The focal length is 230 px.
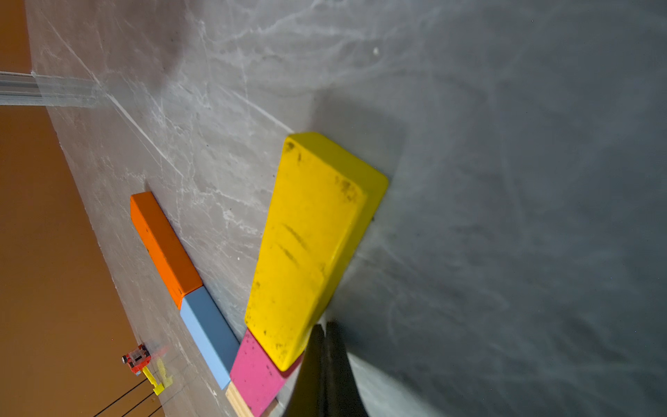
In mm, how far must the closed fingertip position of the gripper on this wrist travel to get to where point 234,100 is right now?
100

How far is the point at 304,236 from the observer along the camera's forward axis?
0.07 meters

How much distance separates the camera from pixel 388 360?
8.4cm

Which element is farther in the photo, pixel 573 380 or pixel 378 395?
pixel 378 395

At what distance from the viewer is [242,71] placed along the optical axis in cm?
9.2

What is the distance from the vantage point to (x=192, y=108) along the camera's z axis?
0.402 ft

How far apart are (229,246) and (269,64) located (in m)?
0.09

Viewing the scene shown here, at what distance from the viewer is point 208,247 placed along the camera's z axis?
15.2 centimetres

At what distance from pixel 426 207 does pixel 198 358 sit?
0.27m

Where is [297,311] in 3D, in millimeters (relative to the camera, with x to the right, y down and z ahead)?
(-10, 36, 84)

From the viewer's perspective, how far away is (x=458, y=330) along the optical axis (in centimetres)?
6.5

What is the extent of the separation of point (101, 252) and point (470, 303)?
0.66m

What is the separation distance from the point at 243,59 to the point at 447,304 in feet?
0.35

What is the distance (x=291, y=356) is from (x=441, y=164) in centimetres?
8.8

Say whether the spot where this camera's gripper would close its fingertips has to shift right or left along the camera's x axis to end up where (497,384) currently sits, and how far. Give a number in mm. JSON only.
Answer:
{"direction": "right", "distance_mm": 45}

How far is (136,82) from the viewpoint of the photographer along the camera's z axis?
6.26 inches

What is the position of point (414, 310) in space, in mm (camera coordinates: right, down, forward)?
(27, 31, 72)

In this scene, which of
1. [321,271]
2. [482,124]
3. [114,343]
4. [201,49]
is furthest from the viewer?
[114,343]

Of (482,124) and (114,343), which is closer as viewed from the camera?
(482,124)

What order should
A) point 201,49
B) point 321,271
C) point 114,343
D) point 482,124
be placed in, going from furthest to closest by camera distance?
1. point 114,343
2. point 201,49
3. point 321,271
4. point 482,124

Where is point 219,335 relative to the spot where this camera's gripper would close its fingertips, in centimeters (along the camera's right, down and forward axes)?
(-7.2, 3.1, 6.0)

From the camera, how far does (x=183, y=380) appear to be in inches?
11.75

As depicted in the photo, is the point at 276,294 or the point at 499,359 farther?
the point at 276,294

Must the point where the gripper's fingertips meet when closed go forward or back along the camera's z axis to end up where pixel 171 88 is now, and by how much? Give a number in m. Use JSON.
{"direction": "forward", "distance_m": 0.036}

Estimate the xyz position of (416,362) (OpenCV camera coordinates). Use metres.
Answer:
(0.030, 0.049, 0.076)

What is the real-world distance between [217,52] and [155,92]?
0.08 m

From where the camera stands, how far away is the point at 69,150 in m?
0.41
